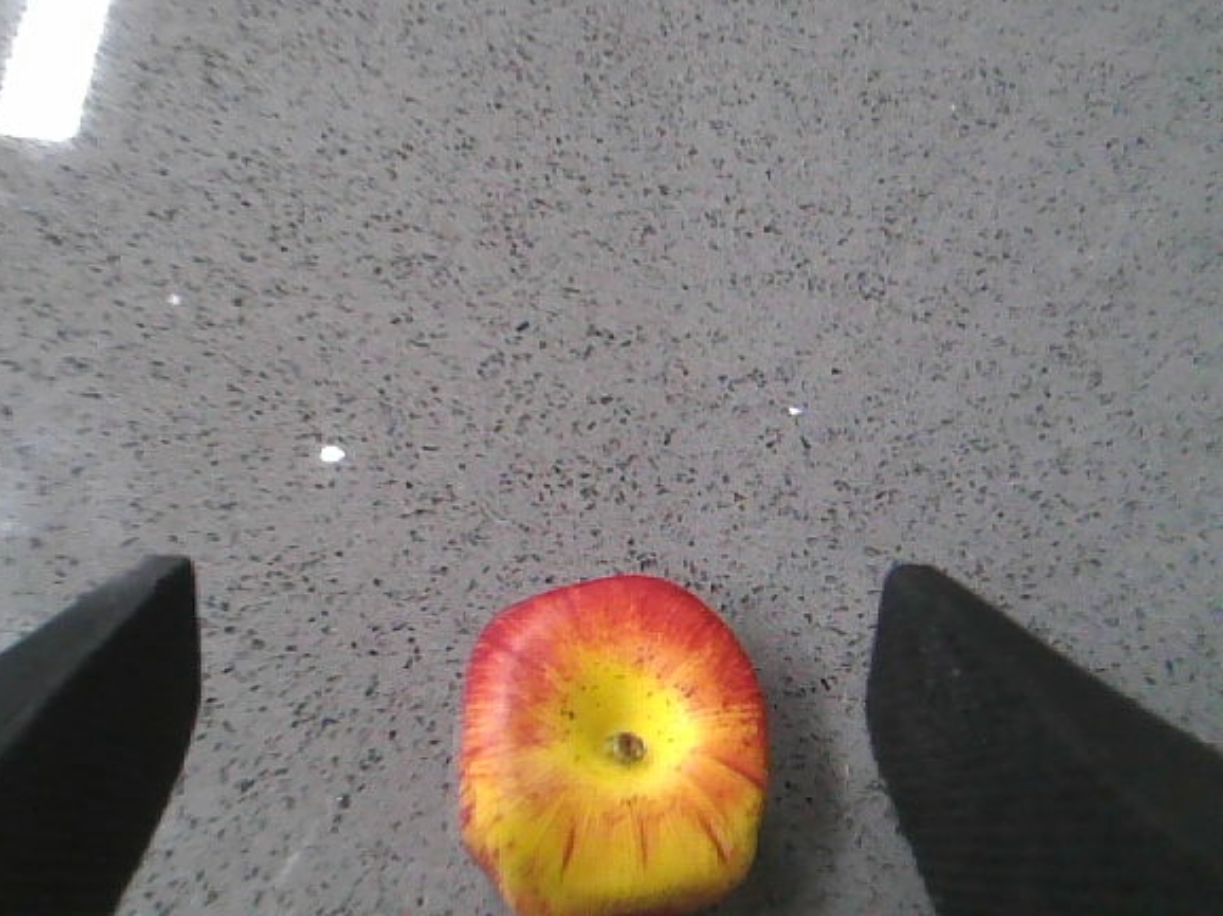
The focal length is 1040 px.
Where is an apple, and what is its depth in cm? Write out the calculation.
Position in the image: (614, 716)
Edge pixels: (462, 744), (767, 744)
Apparent size = 767 - 462 = 305 px
Actual size ≈ 6.3 cm
Depth = focal length * actual size / apparent size = 1040 * 6.3 / 305 = 21.5 cm
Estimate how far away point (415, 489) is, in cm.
30.0
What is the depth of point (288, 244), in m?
0.331
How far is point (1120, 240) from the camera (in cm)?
36.5
